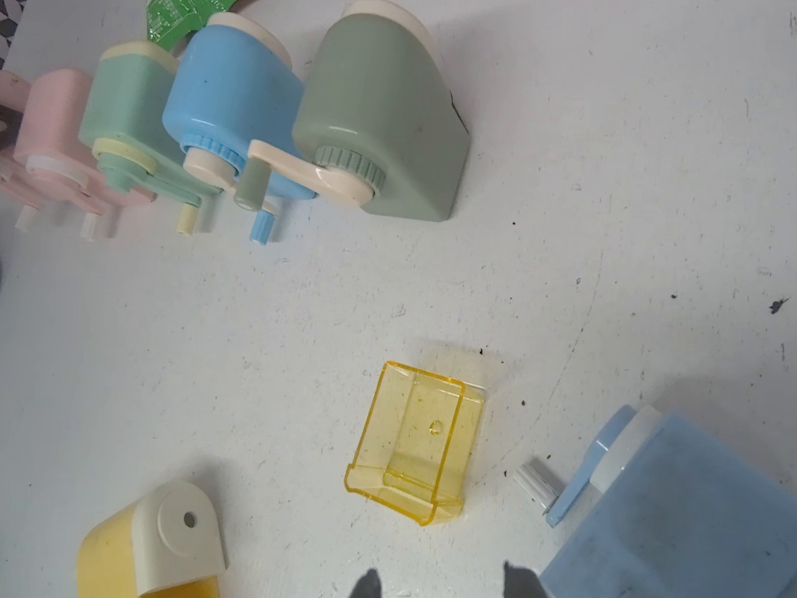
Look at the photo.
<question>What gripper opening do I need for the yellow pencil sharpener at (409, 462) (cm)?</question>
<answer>about 5.4 cm</answer>
